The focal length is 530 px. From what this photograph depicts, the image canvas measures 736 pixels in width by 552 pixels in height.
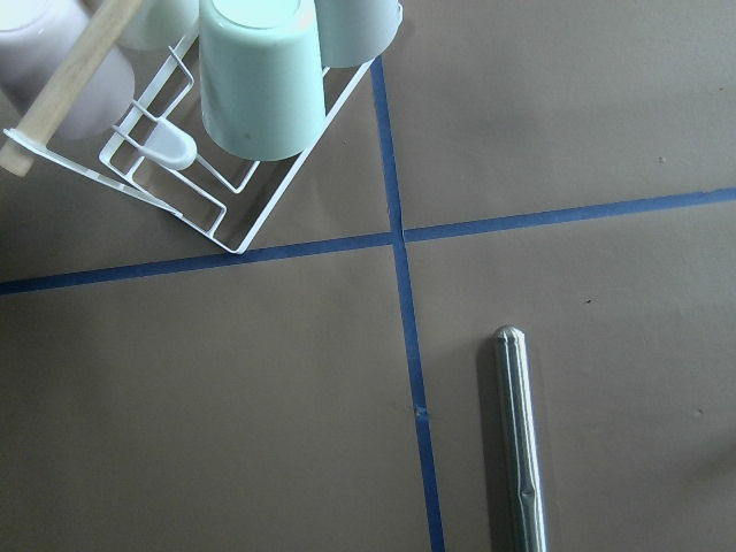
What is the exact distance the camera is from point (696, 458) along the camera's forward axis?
1.297 ft

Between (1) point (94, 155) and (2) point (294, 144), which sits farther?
(1) point (94, 155)

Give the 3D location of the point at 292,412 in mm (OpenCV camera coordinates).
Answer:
(-58, 101, 406)

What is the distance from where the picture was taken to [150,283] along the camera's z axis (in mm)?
414

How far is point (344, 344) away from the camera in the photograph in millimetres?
407

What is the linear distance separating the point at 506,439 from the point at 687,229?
209 millimetres

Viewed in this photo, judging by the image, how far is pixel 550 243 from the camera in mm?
406

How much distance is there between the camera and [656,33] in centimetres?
40.9

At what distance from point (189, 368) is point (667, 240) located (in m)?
0.38

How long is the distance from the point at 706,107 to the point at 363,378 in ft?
1.09

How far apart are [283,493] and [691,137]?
41.1cm

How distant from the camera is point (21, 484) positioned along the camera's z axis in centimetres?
41.0

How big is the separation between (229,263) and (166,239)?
0.05m

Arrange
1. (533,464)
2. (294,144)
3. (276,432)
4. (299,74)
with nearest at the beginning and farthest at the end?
(299,74) → (294,144) → (533,464) → (276,432)

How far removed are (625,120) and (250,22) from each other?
294 millimetres

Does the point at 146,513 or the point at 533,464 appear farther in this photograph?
the point at 146,513

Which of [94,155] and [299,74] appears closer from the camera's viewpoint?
[299,74]

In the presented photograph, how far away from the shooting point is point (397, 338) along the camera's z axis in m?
0.41

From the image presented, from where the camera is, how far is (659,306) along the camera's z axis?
1.315ft

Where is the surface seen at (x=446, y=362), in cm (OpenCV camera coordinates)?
(5.9, 6.3, 40.4)

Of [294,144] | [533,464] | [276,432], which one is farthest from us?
[276,432]

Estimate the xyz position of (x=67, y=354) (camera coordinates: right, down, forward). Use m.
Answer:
(-0.233, 0.059, 0.413)

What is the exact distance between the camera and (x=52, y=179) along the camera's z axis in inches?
16.54
